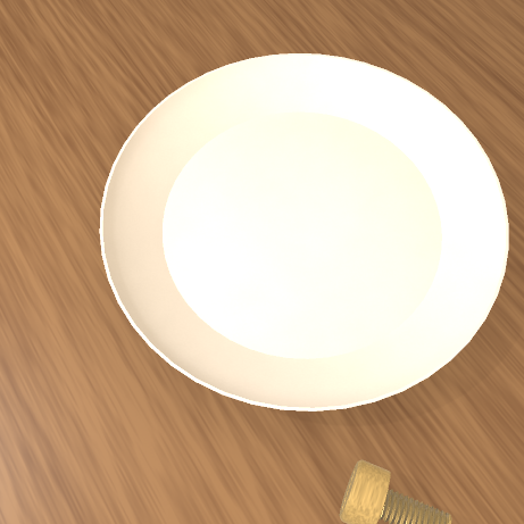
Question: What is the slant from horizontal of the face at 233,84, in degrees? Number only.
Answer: 36

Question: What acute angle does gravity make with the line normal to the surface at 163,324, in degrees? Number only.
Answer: 34

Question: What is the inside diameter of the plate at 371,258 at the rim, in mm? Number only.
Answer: 176

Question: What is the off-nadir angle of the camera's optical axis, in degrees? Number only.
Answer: 25

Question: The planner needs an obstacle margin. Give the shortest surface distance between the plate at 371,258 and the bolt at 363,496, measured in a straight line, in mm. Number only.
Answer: 20

